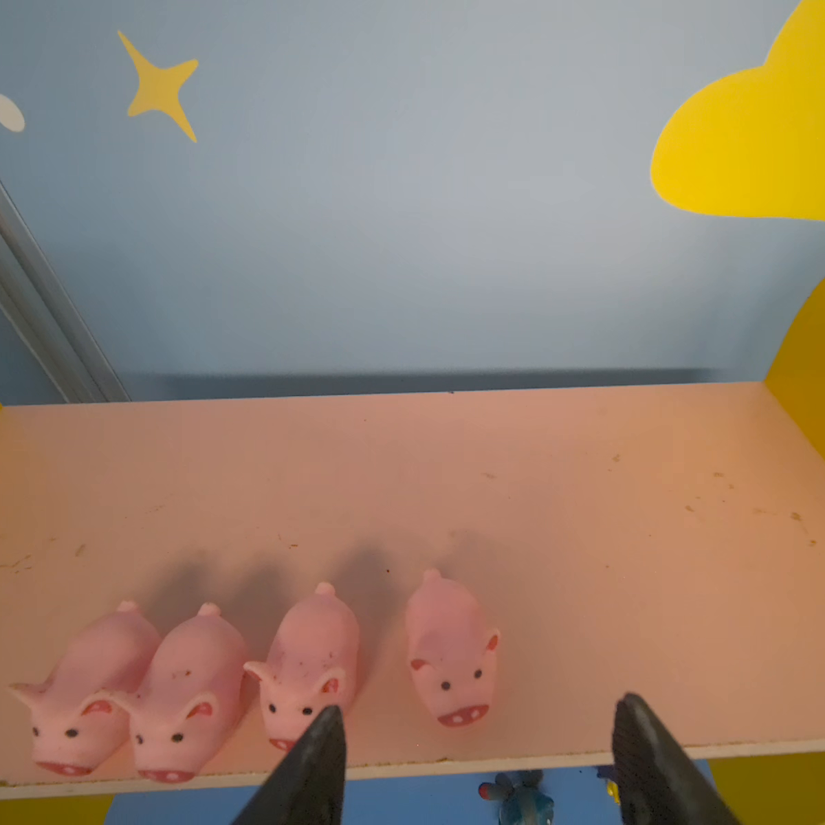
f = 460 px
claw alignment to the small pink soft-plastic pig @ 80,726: 5 in left / 2 in down
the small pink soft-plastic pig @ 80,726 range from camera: 6 in
